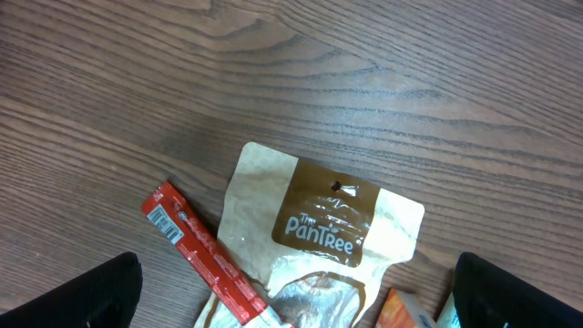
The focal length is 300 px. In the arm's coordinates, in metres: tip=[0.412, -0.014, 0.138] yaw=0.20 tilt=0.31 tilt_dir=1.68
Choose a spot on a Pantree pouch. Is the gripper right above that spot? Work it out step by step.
Pantree pouch: at (316, 229)
Spot straight below the gripper: (286, 185)
Offset right in the picture ≈ 0.023 m
Offset up in the picture ≈ -0.031 m
Picture right, in the arm's axes = (cos(yaw), sin(yaw)) = (cos(0.20), sin(0.20)) = (0.980, 0.199)
Picture up, in the arm's axes = (-sin(yaw), cos(yaw)) = (-0.199, 0.980)
Move = offset right × picture right + offset up × picture up = 0.023 × (0.980, 0.199) + (-0.031) × (-0.199, 0.980) = (0.029, -0.026) m
Target = tip + move = (0.412, -0.014) + (0.029, -0.026) = (0.441, -0.040) m
Distance to move = √(0.029² + (-0.026)²) = 0.039 m
Lined up (within 0.02 m)? 0.039 ≥ 0.02, so no
